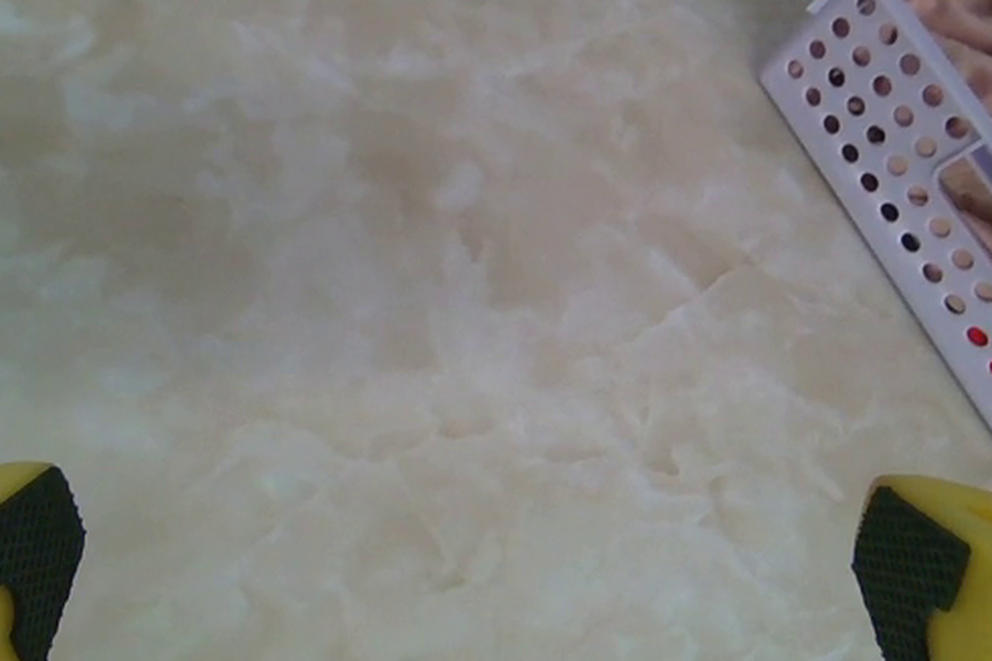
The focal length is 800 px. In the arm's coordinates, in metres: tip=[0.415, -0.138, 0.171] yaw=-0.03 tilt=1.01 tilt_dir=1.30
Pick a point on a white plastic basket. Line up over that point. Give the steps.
White plastic basket: at (865, 85)
Spot straight below the gripper: (273, 594)
Error right in the picture ≈ 0.210 m
Error up in the picture ≈ 0.192 m
Picture right, in the arm's axes = (cos(yaw), sin(yaw)) = (cos(-0.03), sin(-0.03)) = (1.000, -0.030)
Picture up, in the arm's axes = (-sin(yaw), cos(yaw)) = (0.030, 1.000)
Move = error right × picture right + error up × picture up = 0.210 × (1.000, -0.030) + 0.192 × (0.030, 1.000) = (0.216, 0.186) m
Target = tip + move = (0.415, -0.138) + (0.216, 0.186) = (0.631, 0.048) m
Distance to move = √(0.216² + 0.186²) = 0.285 m
Already lined up (within 0.02 m)? 0.285 ≥ 0.02, so no
